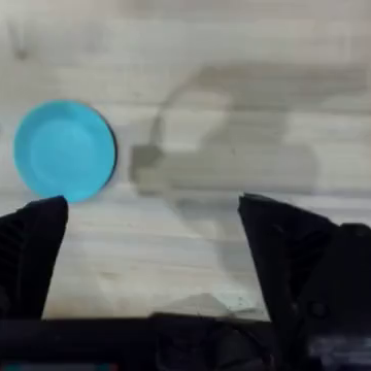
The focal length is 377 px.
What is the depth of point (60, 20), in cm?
39.8
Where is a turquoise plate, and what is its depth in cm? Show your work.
Position in the image: (65, 149)
Endpoints: (13, 151), (116, 151)
Size in pixels = 116 - 13 = 103 px
True size ≈ 11.7 cm
Depth = focal length · true size / size in pixels = 377 · 11.7 / 103 = 42.8 cm
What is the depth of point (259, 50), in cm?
38.6
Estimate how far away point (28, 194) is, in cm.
43.7
